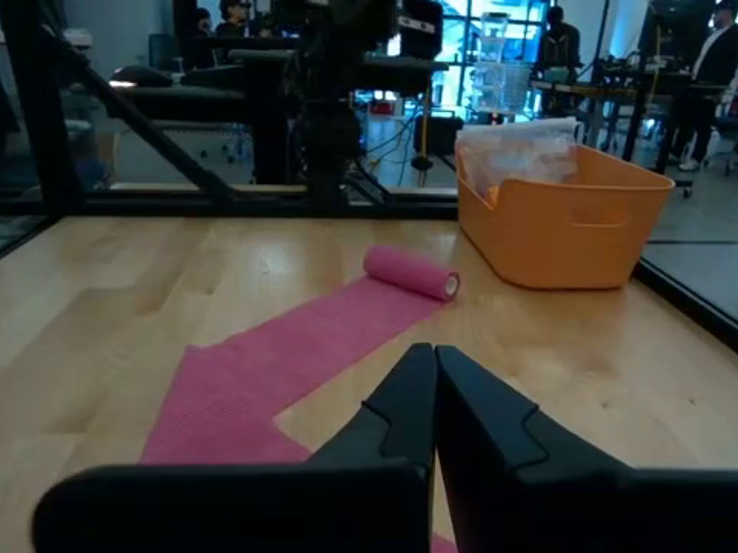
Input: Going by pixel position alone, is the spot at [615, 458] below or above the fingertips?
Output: Below.
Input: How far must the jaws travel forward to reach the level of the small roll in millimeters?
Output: Roughly 387 mm.
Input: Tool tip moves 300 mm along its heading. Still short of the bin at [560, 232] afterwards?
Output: Yes.
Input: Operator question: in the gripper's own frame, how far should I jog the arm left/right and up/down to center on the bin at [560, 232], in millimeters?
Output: 164 mm to the right / 76 mm down.
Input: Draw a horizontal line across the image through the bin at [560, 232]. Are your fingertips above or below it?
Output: Below.
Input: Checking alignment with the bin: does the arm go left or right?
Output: Right.
